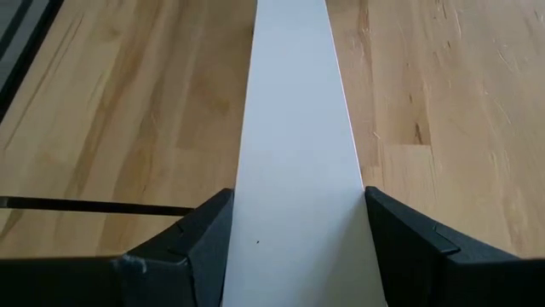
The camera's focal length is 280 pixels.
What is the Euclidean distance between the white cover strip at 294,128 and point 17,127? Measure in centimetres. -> 29.9 cm
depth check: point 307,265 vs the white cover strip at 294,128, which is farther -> The white cover strip at 294,128
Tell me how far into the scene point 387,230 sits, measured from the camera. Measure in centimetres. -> 8.2 cm
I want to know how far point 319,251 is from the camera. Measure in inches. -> 3.3 in
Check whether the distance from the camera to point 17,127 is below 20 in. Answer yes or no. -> Yes
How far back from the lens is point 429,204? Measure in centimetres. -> 20.7 cm
